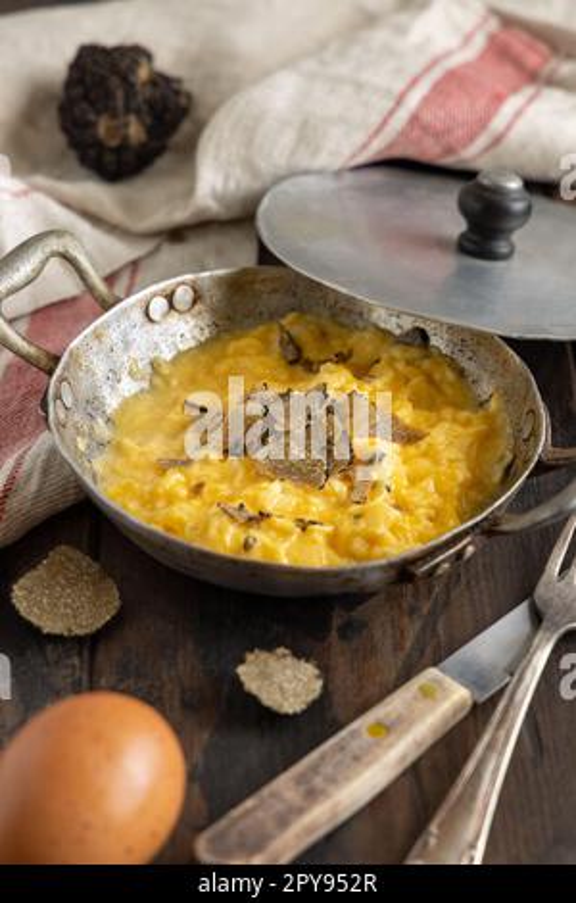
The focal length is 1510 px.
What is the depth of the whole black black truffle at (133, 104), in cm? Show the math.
Edges: (119, 44), (119, 182)
Actual size across the line of sight ≈ 6.2 cm
Size in the image = 182 - 44 = 138 px
Distance from the camera = focal length · actual size / size in the image = 1510 · 6.2 / 138 = 67.8 cm
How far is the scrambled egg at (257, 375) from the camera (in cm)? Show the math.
Edges: (117, 408), (494, 494)
Actual size across the line of sight ≈ 13.3 cm
Size in the image = √((494 - 117)² + (494 - 408)²) = 387 px
Distance from the camera = focal length · actual size / size in the image = 1510 · 13.3 / 387 = 51.9 cm
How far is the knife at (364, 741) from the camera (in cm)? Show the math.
Edges: (202, 863), (534, 620)
Actual size across the line of sight ≈ 11.9 cm
Size in the image = √((534 - 202)² + (863 - 620)²) = 411 px
Distance from the camera = focal length · actual size / size in the image = 1510 · 11.9 / 411 = 43.7 cm
